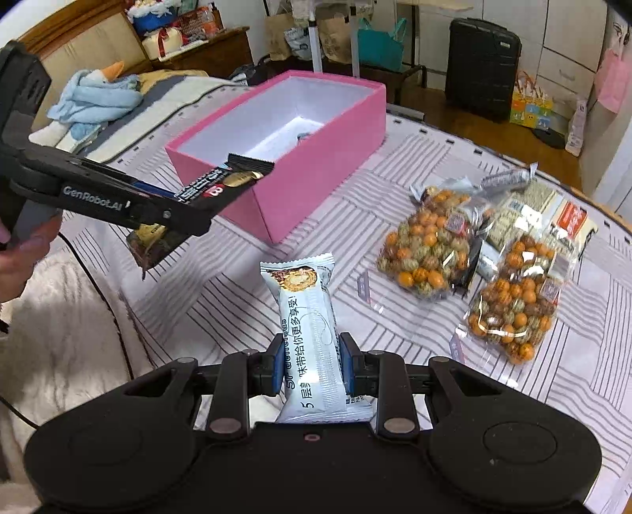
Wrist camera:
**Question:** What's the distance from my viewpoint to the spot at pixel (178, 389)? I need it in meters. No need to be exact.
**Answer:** I'd say 0.07 m.

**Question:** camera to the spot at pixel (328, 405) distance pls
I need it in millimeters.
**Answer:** Maybe 112 mm.

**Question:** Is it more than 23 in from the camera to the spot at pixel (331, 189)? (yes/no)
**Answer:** no

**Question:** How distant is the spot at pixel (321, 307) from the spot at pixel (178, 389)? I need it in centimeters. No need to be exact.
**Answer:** 8 cm or so.

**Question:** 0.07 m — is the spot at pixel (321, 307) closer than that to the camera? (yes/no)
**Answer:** no

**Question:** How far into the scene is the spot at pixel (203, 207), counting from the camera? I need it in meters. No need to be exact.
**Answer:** Roughly 0.20 m from the viewpoint.

